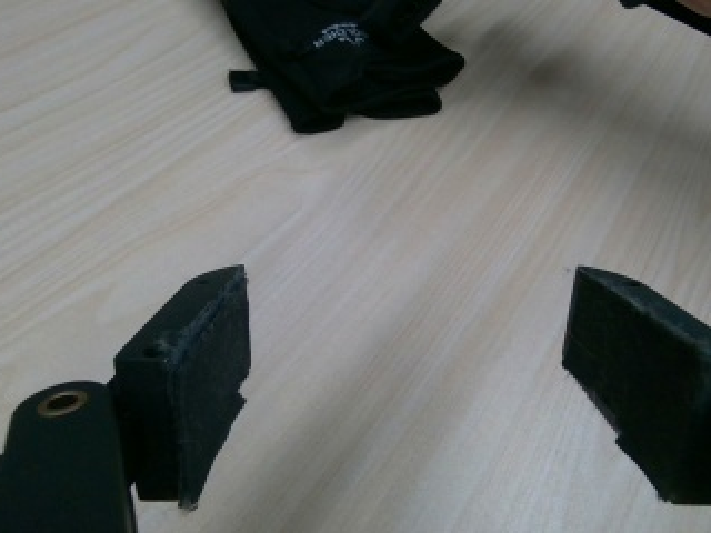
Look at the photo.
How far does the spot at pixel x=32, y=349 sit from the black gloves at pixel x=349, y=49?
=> 7.8 inches
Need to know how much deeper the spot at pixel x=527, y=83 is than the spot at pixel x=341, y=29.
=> 1.7 inches
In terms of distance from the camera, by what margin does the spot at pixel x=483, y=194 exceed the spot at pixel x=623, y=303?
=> 6.3 inches
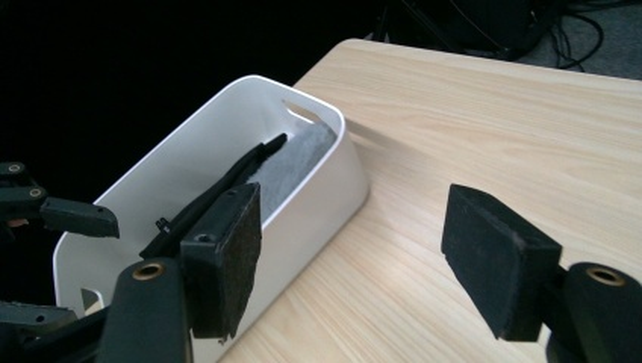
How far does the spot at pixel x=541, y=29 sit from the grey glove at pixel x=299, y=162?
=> 51.6 inches
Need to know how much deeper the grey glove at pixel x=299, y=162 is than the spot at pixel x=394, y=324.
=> 1.5 inches
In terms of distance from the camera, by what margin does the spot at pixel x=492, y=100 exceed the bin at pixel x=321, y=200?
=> 2.8 inches
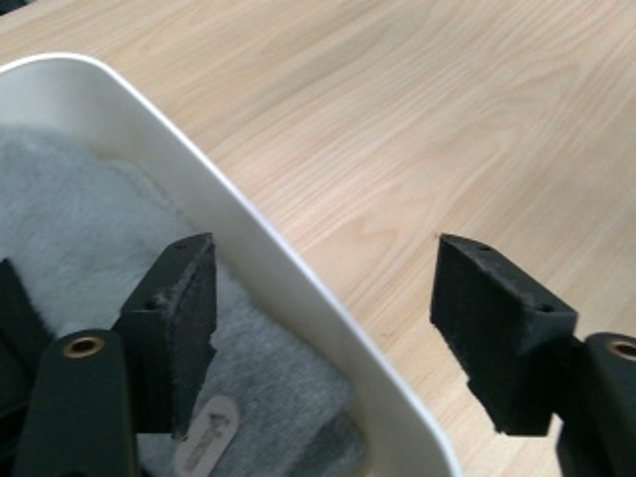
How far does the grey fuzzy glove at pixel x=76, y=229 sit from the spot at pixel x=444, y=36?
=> 13.4 inches
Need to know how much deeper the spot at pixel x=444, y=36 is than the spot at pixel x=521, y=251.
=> 3.7 inches
